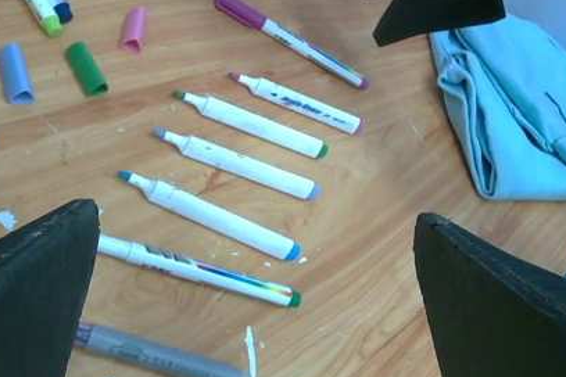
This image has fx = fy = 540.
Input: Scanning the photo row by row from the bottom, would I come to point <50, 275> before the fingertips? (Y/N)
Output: Y.
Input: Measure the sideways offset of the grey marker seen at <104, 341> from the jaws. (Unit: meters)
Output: Left: 0.065m.
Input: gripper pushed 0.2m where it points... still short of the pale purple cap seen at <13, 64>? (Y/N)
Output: N.
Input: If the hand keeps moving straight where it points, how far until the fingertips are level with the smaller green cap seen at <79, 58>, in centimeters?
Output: 14.8cm.
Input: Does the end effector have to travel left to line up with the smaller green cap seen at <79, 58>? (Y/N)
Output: Y.
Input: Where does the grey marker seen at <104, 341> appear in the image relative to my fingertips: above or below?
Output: Below.
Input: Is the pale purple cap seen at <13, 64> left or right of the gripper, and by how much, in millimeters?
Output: Left: 125mm.
